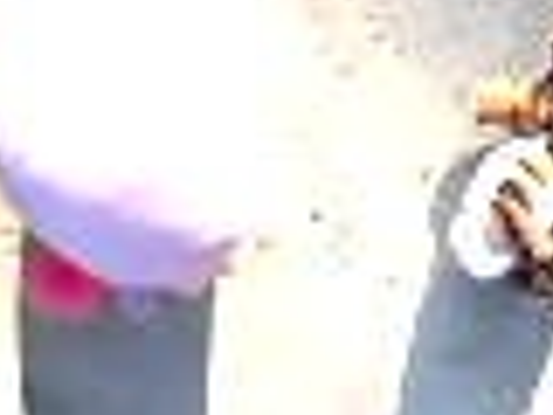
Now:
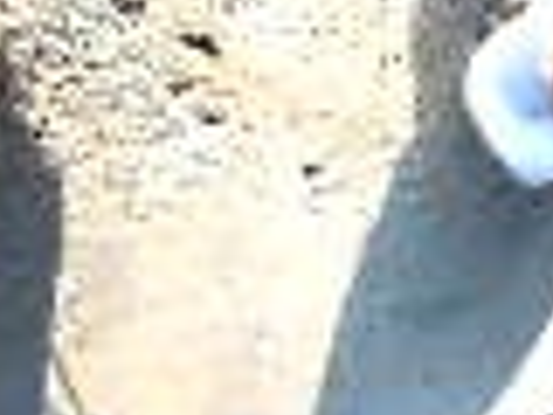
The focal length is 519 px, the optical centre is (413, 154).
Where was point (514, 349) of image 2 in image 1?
[522, 388]
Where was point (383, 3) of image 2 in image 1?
[416, 206]
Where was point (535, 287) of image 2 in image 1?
[533, 341]
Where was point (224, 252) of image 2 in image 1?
[352, 316]
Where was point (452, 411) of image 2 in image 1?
out of view
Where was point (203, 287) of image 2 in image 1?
[343, 333]
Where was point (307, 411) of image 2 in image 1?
out of view
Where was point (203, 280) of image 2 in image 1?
[343, 329]
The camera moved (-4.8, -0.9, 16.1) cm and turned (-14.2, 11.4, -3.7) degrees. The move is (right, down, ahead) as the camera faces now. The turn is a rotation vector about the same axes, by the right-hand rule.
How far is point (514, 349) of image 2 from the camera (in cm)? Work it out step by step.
Same point in image 1: (522, 388)
Lens distortion: too large to triangulate
Depth ~ 21.6 cm
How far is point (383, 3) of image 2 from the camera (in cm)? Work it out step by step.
Same point in image 1: (416, 206)
Lens distortion: small
Corrected for the turn = (416, 206) rotated by (14.2, -11.4, 3.7) degrees = (311, 73)
Parallax in x = 311 - 383 = -72 px
Pixels from centre = 311 - 413 = -102 px
Depth = (focal length * move right - pixels from centre * move ahead) / parallax = (519 * (-4.8) - (-102) * 16.1) / (-72) = (-2491.2 - (-1642.2)) / (-72) = -849 / (-72) = 11.8 cm
